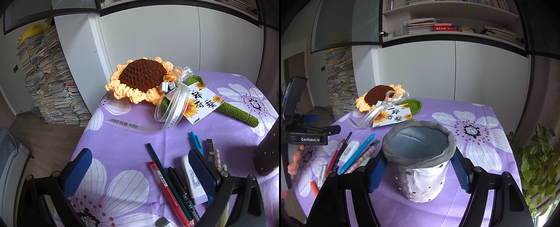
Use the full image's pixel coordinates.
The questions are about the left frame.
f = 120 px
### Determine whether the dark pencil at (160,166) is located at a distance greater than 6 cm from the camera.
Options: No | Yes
Yes

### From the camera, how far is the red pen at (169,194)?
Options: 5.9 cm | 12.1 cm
12.1 cm

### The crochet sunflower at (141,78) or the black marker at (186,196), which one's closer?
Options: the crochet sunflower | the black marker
the black marker

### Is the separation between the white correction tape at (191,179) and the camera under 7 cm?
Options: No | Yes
No

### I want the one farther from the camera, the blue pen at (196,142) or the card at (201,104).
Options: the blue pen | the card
the card

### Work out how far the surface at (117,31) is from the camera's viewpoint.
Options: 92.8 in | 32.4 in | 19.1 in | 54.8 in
19.1 in

